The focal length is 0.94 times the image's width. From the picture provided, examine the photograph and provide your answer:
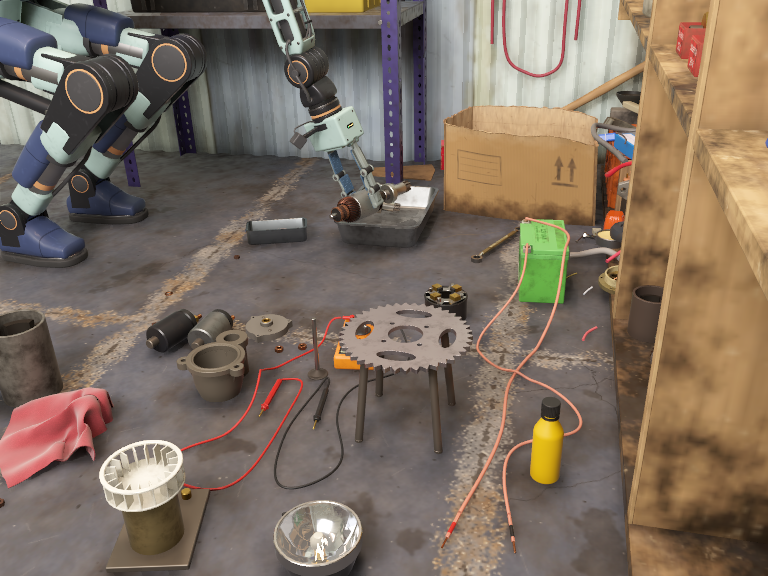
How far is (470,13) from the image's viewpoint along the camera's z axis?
194.9cm

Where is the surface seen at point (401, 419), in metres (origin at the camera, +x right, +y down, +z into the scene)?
(0.024, 0.184, 1.008)

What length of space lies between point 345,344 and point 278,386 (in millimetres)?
209

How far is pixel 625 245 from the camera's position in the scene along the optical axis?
1.139 metres

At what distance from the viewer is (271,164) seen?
2130 mm

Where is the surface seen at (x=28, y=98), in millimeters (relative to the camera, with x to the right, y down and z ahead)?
(-671, -358, 1363)

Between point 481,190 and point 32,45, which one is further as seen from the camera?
point 481,190

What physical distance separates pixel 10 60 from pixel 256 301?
617 millimetres

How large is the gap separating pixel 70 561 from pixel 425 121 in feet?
5.049

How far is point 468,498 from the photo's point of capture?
0.859 meters

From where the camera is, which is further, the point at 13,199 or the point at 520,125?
the point at 520,125

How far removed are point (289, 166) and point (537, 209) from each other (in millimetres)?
797

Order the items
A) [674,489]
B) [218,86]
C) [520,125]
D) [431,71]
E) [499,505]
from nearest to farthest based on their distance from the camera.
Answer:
[674,489] < [499,505] < [520,125] < [431,71] < [218,86]

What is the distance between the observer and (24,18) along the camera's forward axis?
5.029 ft

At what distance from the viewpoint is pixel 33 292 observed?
1402 mm

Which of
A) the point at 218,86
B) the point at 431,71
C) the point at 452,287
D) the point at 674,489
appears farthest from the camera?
the point at 218,86

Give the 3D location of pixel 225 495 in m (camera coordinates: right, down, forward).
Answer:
(-0.193, 0.253, 0.881)

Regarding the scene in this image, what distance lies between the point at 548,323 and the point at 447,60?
3.529ft

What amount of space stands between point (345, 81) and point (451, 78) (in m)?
0.300

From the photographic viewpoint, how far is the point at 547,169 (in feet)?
5.247

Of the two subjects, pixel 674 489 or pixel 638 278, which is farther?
pixel 638 278

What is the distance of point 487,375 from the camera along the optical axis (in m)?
1.101

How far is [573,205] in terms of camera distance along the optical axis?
5.316 feet
